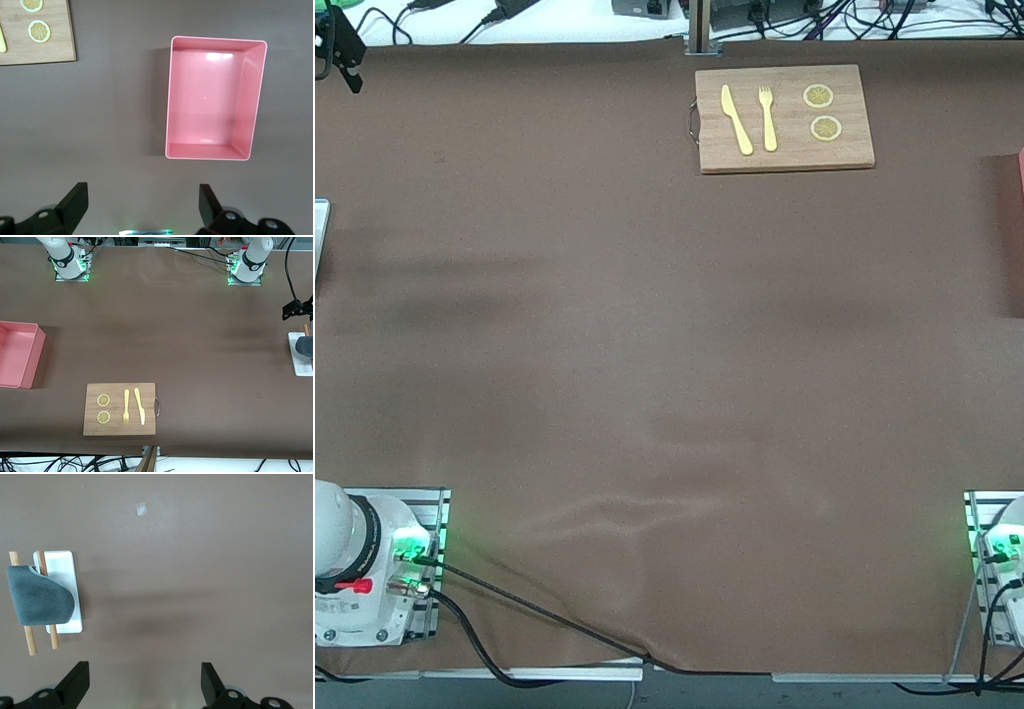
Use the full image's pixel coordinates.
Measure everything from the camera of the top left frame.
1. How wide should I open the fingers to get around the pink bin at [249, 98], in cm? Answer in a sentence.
Side to side, the width of the pink bin at [249, 98] is about 25.4cm.
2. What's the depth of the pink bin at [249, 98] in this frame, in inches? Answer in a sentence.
The camera is separated from the pink bin at [249, 98] by 21.4in.
